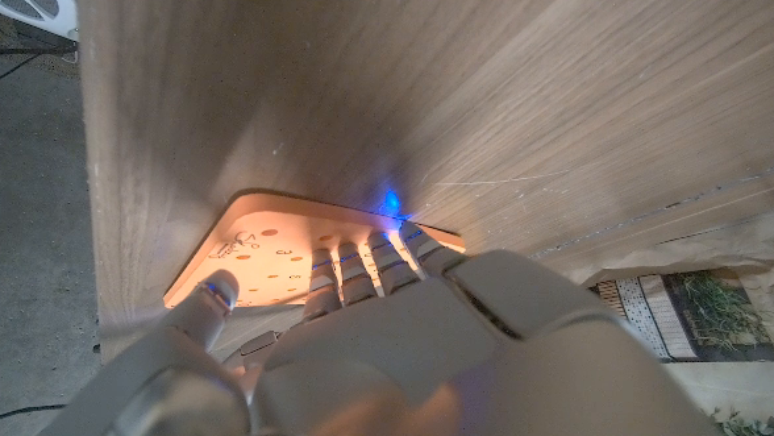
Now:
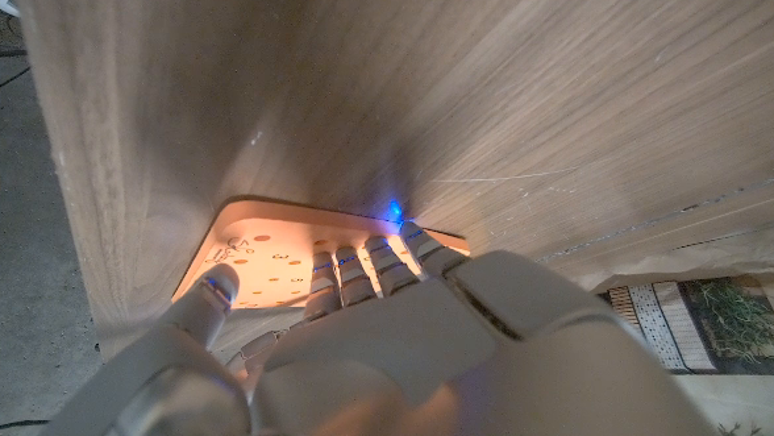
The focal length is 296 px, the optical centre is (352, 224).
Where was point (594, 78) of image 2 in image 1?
[585, 92]
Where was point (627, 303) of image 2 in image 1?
[614, 296]
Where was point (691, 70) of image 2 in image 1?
[671, 85]
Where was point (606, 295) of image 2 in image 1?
[595, 289]
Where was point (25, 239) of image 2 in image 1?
[18, 241]
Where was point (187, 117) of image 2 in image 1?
[217, 131]
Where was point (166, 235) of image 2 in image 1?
[182, 238]
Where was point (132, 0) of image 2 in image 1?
[182, 33]
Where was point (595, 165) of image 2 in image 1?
[585, 168]
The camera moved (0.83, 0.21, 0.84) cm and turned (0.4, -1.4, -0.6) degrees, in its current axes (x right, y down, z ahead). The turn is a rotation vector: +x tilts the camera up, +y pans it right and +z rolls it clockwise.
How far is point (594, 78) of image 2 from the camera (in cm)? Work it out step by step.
Same point in image 1: (585, 92)
Lens distortion: small, but non-square pixels can throw off triangulation
Depth ≈ 10.0 cm
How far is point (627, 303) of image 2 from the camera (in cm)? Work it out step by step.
Same point in image 1: (614, 296)
Lens distortion: small
Corrected for the turn = (614, 296) rotated by (-0.4, 1.4, 0.6) degrees = (627, 303)
Disparity in x = 627 − 627 = 0 px, too small to triangulate
Depth ≈ 52.3 cm
